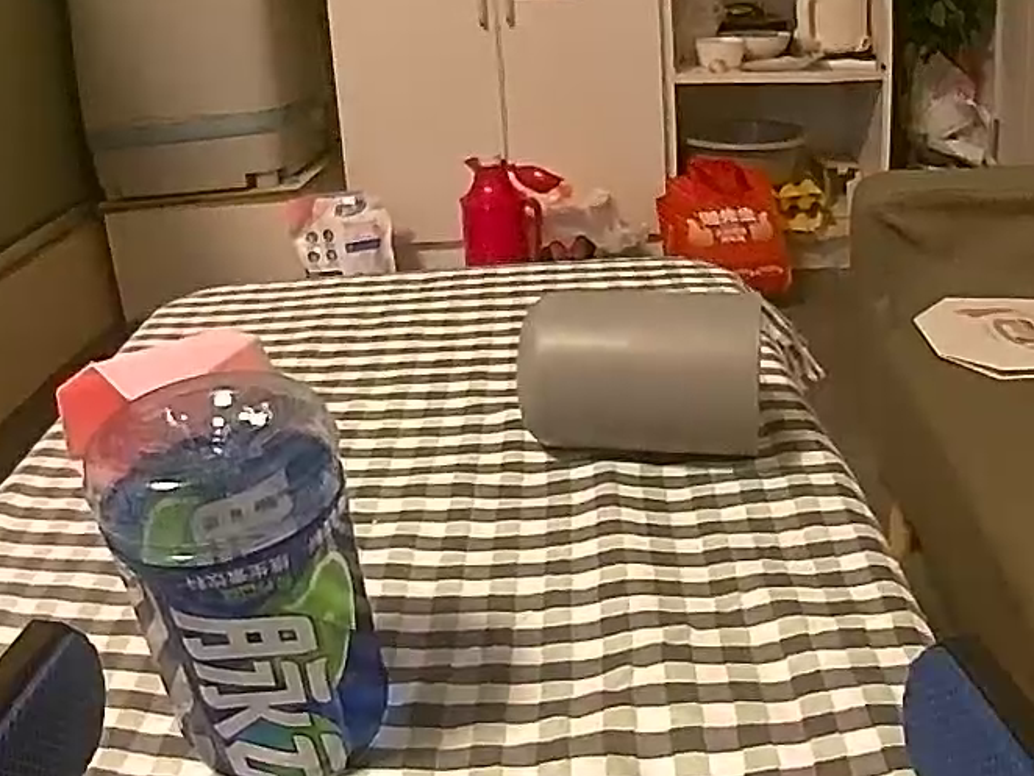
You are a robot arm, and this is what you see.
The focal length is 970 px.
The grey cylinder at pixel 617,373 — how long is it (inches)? 4.0
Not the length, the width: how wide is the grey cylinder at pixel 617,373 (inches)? 2.7
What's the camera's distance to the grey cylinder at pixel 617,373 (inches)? 15.8
